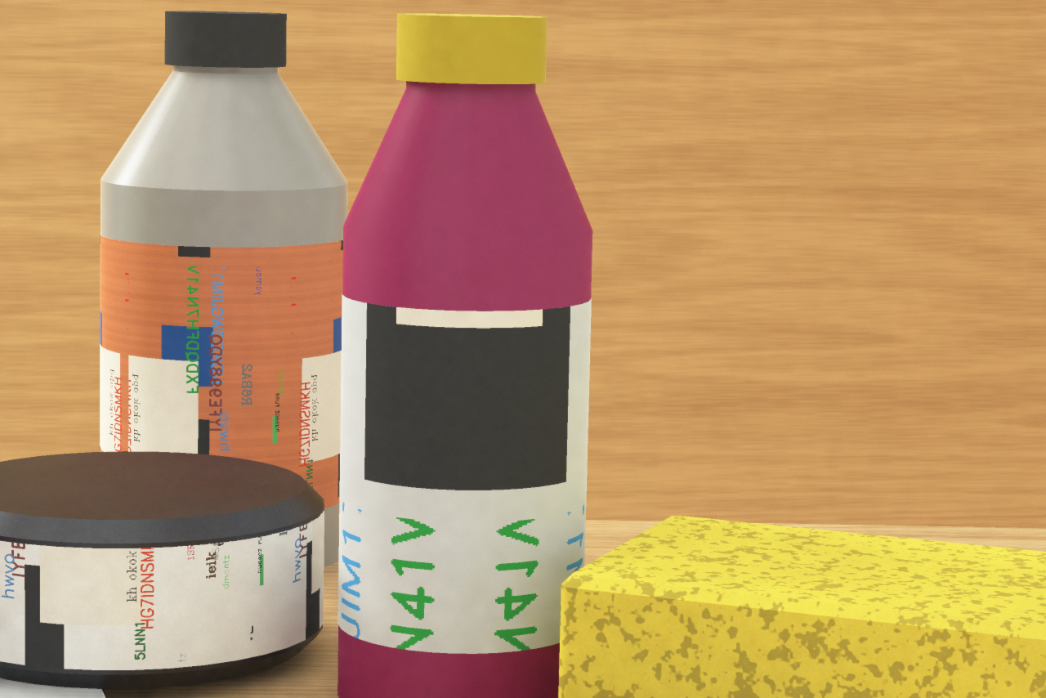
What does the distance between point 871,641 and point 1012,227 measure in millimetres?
2626

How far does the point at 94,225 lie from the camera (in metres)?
2.848

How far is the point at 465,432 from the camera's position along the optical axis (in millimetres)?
512

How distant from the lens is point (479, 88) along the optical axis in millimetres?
515

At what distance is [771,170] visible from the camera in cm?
297.8

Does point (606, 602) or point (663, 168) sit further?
point (663, 168)

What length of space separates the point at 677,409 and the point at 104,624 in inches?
97.73

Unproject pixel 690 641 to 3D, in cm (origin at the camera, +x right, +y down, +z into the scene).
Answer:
(3.1, 5.4, 48.3)

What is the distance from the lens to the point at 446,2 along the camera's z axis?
113.53 inches

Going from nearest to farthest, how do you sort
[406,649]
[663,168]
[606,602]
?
[606,602], [406,649], [663,168]

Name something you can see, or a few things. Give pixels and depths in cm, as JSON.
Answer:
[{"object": "can", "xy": [155, 568], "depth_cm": 52.9}]

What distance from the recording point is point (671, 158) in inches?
116.34

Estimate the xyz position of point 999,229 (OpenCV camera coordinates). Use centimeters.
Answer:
(55.0, -13.8, 303.9)

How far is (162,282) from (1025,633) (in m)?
0.255

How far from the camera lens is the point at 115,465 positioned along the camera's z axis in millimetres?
589

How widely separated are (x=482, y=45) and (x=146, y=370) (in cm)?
16.5

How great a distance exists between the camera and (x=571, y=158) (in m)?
2.934

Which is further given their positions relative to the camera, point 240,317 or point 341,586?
point 240,317
